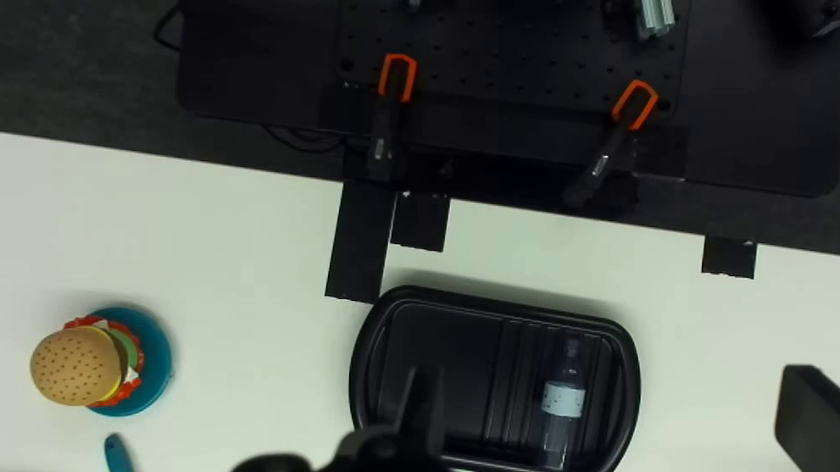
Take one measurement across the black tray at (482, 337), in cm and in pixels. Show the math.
True size ~ 25.9 cm
Edge pixels: (352, 362), (636, 411)
Size in the image = sqrt((636 - 352)**2 + (411 - 362)**2) = 288 px
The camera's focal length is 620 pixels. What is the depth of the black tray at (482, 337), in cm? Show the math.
Distance = focal length * true size / size in the image = 620 * 25.9 / 288 = 55.8 cm
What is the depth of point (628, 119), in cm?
53.4
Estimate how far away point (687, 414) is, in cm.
58.5
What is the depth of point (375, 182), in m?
0.581
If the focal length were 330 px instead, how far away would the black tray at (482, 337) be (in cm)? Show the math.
Distance = focal length * true size / size in the image = 330 * 25.9 / 288 = 29.7 cm
